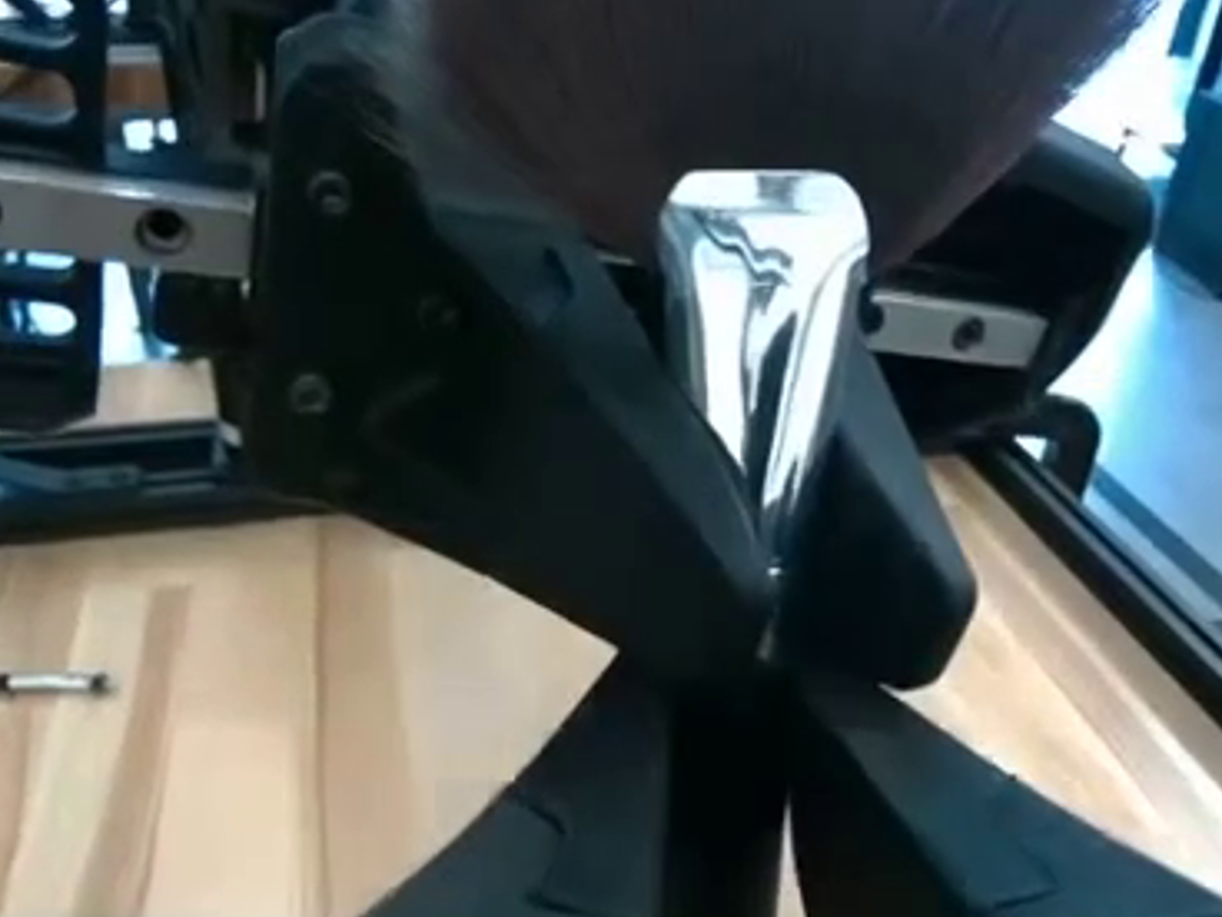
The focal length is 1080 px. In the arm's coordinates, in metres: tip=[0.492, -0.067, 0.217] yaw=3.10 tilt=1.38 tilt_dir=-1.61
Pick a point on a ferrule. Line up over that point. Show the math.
Ferrule: at (768, 363)
Going straight down, the gripper lands at: (746, 701)
Gap right in the picture ≈ 0.001 m
Gap up in the picture ≈ 0.013 m
Picture right, in the arm's axes = (cos(yaw), sin(yaw)) = (cos(3.10), sin(3.10)) = (-0.999, 0.042)
Picture up, in the arm's axes = (-sin(yaw), cos(yaw)) = (-0.042, -0.999)
Move = gap right × picture right + gap up × picture up = 0.001 × (-0.999, 0.042) + 0.013 × (-0.042, -0.999) = (-0.002, -0.013) m
New position = tip + move = (0.492, -0.067) + (-0.002, -0.013) = (0.490, -0.080) m
Length of the move = √((-0.002)² + (-0.013)²) = 0.013 m
Lined up before the move (within 0.02 m)? 0.013 < 0.02, so yes
